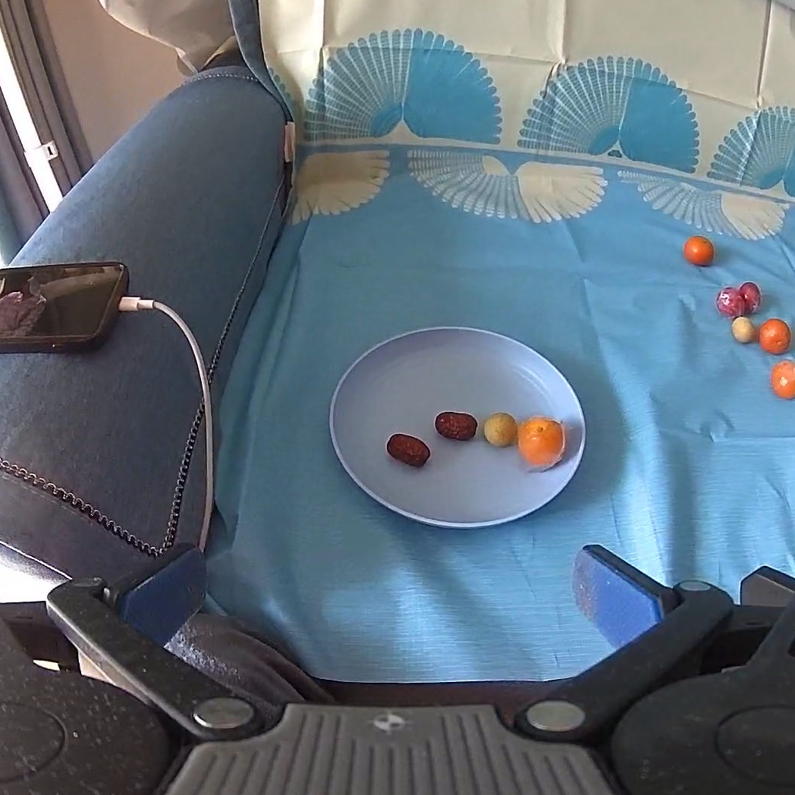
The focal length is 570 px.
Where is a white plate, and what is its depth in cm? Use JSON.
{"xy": [416, 376], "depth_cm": 47.9}
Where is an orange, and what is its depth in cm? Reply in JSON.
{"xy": [542, 438], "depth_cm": 40.5}
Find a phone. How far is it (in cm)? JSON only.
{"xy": [40, 308], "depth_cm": 31.5}
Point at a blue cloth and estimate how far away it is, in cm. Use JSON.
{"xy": [706, 476], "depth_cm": 41.2}
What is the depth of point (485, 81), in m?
0.65
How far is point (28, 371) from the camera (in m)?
0.29
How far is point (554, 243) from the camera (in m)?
0.62
